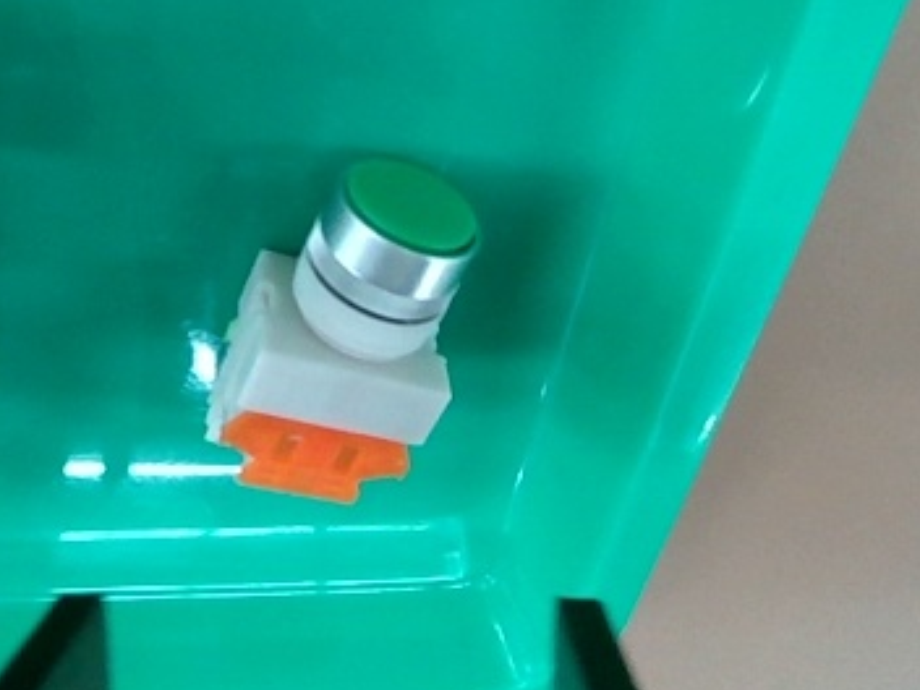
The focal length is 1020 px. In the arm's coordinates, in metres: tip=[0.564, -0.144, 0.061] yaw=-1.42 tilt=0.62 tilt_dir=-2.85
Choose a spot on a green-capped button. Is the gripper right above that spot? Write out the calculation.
Green-capped button: pixel (343, 338)
Where the gripper would land: (319, 463)
Error right in the image ≈ 0.007 m
Error up in the image ≈ 0.027 m
Image right, in the arm's axes = (cos(yaw), sin(yaw)) = (cos(-1.42), sin(-1.42)) = (0.150, -0.989)
Image up, in the arm's axes = (-sin(yaw), cos(yaw)) = (0.989, 0.150)
Move = error right × image right + error up × image up = 0.007 × (0.150, -0.989) + 0.027 × (0.989, 0.150) = (0.028, -0.003) m
Target = tip + move = (0.564, -0.144) + (0.028, -0.003) = (0.592, -0.147) m
Distance to move = √(0.028² + (-0.003)²) = 0.028 m
Lined up (within 0.02 m)? 0.028 ≥ 0.02, so no
